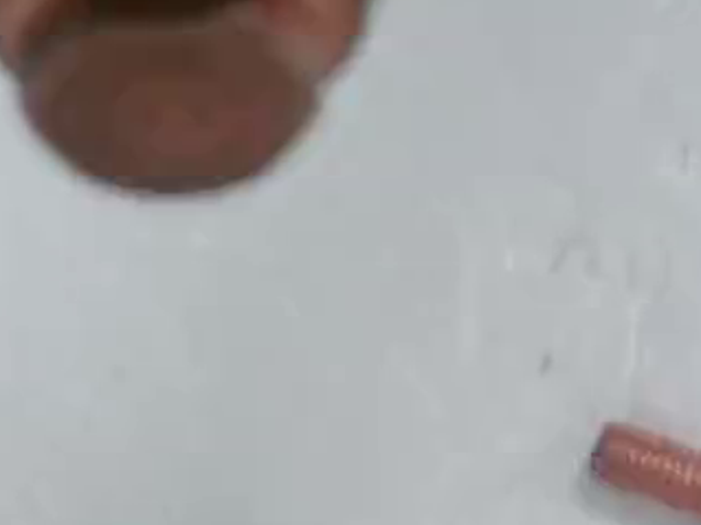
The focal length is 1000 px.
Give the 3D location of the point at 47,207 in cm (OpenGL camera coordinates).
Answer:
(-8.8, 1.6, -28.3)

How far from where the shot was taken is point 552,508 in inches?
13.02

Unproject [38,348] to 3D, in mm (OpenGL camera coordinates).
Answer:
(-88, -25, -276)

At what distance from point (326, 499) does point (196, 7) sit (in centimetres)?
24.8

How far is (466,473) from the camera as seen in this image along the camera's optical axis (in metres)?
0.321

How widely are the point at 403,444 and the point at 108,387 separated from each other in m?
0.093

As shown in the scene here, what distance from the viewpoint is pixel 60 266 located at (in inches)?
11.10

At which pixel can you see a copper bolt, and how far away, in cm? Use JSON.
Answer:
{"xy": [168, 27], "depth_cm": 7.1}

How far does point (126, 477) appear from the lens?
28.0 centimetres

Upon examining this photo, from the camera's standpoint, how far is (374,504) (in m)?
0.308

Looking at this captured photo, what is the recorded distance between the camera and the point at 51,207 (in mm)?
284

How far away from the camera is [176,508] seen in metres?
0.284

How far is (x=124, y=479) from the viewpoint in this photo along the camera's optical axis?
0.917ft

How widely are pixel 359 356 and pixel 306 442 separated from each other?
31 mm
